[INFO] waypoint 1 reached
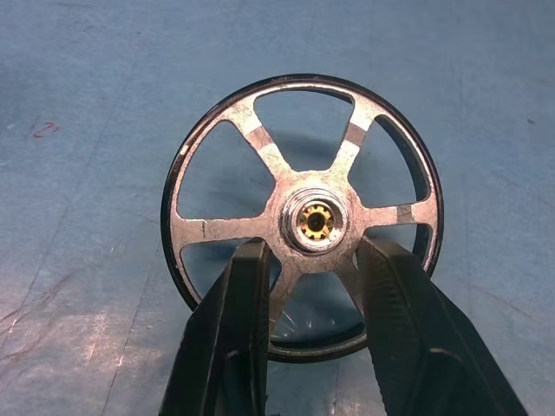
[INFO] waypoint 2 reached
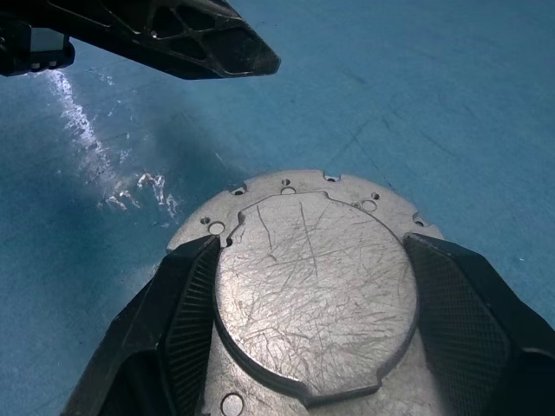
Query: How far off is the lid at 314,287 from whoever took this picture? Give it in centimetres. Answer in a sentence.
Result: It's about 9.1 cm away.
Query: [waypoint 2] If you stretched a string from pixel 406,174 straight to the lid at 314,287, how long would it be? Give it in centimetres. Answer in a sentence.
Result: They're about 10.7 cm apart.
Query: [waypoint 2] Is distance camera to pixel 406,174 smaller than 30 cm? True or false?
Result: True.
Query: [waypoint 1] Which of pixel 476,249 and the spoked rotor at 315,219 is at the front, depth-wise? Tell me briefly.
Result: Going with the spoked rotor at 315,219.
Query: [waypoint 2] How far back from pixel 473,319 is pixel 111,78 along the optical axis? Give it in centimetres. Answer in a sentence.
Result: Pixel 111,78 is farther by 14.3 cm.
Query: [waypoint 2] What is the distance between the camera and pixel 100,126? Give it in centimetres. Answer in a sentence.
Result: It's roughly 18.7 cm from the lens.
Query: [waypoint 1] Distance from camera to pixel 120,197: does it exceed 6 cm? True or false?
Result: True.
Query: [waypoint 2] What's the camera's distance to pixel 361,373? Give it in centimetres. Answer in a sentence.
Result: That's 7.7 cm.
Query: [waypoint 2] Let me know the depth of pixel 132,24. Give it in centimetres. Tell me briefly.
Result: Close to 9.4 cm.
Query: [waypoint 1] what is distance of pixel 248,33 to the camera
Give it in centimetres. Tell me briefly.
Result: 18.5 cm, roughly.
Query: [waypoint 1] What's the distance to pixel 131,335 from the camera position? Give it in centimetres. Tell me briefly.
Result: Around 11.6 cm.
